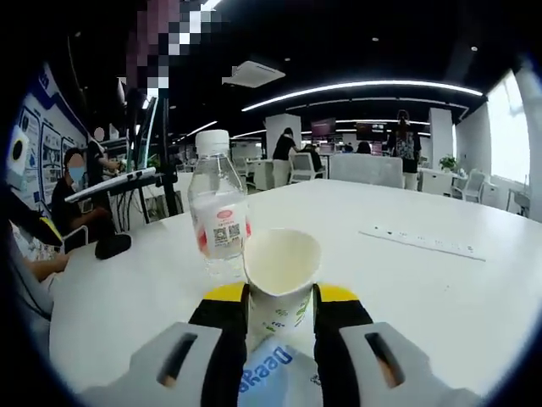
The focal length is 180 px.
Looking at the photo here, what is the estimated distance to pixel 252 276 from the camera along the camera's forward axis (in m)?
0.100

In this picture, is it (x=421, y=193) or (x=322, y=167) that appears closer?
(x=421, y=193)

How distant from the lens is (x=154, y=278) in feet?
0.653

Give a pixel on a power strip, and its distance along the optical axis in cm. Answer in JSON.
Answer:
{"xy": [422, 243], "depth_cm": 25.2}

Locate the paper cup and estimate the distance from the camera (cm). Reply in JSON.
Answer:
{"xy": [280, 273], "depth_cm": 10.2}

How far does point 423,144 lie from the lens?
11.527 feet

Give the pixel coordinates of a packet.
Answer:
(275, 377)

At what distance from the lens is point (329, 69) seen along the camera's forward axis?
104.53 inches

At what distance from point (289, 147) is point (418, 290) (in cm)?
336.1

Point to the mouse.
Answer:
(111,247)

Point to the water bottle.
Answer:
(218,220)

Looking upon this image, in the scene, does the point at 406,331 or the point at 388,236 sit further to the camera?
the point at 388,236

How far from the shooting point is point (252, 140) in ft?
16.677

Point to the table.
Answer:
[440,297]

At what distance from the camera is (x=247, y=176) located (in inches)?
172.67

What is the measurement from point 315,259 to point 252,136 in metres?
5.471

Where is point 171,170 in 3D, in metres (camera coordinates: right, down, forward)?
(-0.352, -0.120, 0.498)

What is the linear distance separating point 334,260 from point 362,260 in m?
0.044

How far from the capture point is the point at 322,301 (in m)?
0.084

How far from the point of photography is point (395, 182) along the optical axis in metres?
0.829

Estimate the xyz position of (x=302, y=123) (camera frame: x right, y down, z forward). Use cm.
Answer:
(74.4, -262.4, 516.1)

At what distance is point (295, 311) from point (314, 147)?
3.077 meters

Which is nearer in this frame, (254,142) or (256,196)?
(256,196)
